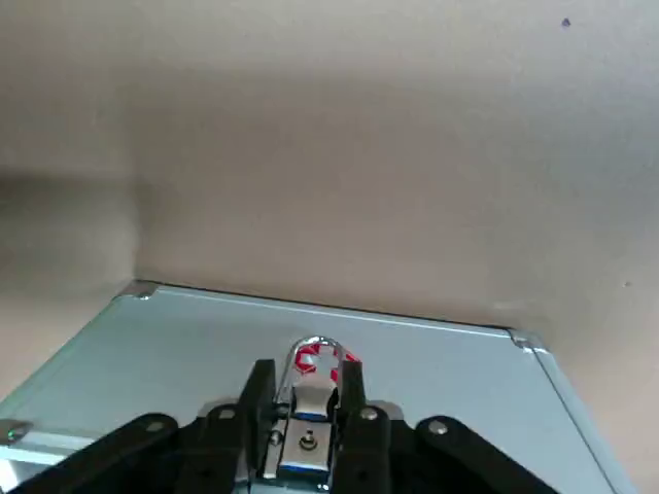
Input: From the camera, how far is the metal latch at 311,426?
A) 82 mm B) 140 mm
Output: B
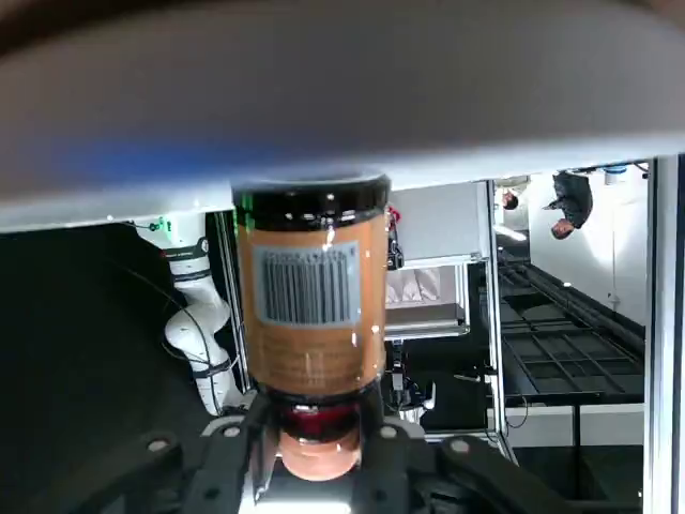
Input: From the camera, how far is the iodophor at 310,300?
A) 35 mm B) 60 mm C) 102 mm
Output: C
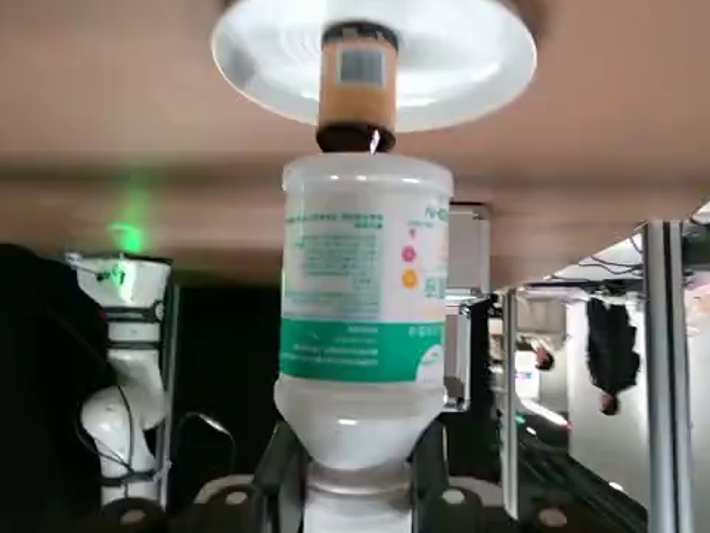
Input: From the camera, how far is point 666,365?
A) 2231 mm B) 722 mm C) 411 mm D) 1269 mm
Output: B
